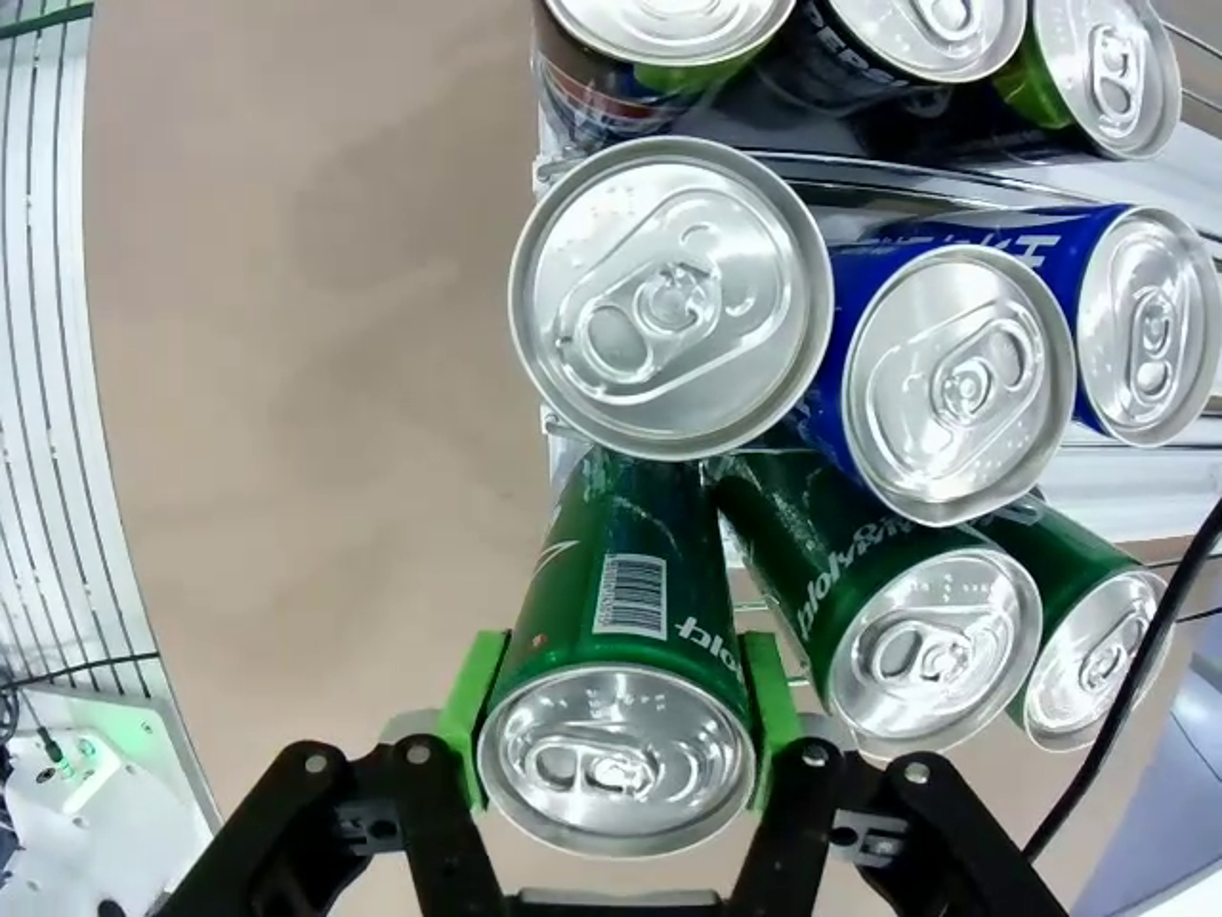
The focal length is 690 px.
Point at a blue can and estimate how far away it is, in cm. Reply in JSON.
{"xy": [946, 373], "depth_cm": 11.0}
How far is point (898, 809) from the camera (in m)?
0.092
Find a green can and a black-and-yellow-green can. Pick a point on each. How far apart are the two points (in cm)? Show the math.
Green can: at (621, 669), depth ≈ 10.1 cm
Black-and-yellow-green can: at (648, 50), depth ≈ 10.7 cm
Difference across the image ≈ 10.6 cm
Depth difference = 10.7 − 10.1 = 0.6 cm
Total distance = √(difference across the image² + depth difference²) = √(10.6² + 0.6²) = 10.6 cm
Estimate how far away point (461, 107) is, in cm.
21.9
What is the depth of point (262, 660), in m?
0.283
